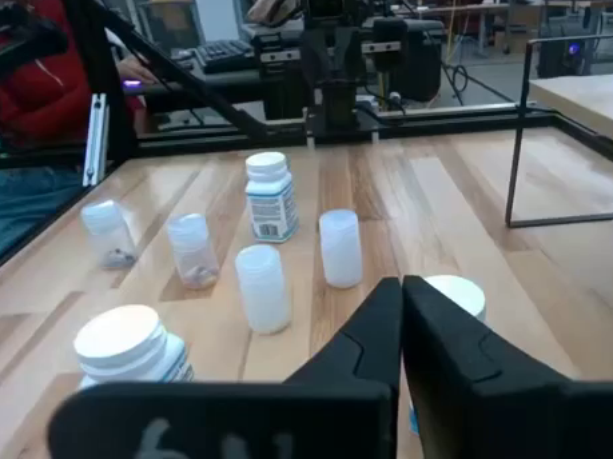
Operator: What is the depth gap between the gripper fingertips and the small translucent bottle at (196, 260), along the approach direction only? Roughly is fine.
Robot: ~9 inches
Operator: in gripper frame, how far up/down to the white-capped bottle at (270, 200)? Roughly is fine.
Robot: 3 inches down
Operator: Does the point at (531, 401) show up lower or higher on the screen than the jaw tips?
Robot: Lower
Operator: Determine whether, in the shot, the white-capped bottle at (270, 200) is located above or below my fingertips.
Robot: Above
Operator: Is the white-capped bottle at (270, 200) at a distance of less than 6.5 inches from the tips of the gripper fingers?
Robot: Nope
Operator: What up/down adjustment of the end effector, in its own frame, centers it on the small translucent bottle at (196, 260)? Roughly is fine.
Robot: 4 inches down
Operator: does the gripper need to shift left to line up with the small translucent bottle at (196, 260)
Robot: Yep
